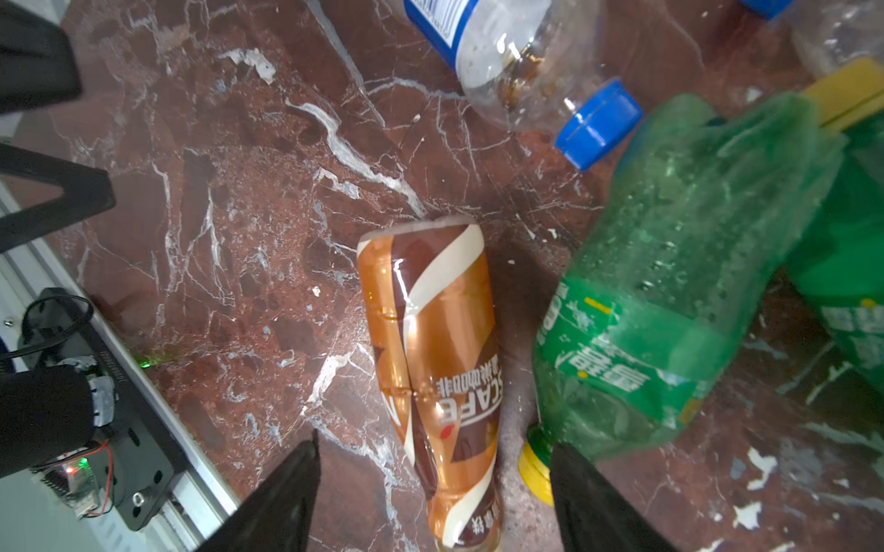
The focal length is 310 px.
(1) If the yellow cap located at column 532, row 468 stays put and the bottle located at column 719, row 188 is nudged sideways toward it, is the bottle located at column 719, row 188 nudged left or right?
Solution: left
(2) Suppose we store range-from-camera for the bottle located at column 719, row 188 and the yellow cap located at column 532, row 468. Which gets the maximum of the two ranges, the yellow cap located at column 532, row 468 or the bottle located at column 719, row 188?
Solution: the yellow cap
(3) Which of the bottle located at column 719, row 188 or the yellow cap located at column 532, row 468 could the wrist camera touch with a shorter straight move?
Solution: the bottle
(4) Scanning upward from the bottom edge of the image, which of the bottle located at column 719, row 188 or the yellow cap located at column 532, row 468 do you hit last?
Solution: the bottle
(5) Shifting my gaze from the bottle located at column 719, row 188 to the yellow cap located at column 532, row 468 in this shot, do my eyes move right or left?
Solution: left
